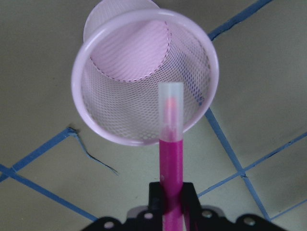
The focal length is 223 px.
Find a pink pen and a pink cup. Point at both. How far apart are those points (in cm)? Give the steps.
Pink pen: at (171, 153), depth ≈ 14.2 cm
Pink cup: at (110, 108), depth ≈ 17.0 cm
Gap across the image ≈ 5.4 cm
Depth gap = 17.0 - 14.2 = 2.8 cm
Total distance = √(gap across the image² + depth gap²) = √(5.4² + 2.8²) = 6.1 cm
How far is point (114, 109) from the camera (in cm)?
17.3
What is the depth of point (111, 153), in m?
0.288
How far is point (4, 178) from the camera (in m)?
0.271
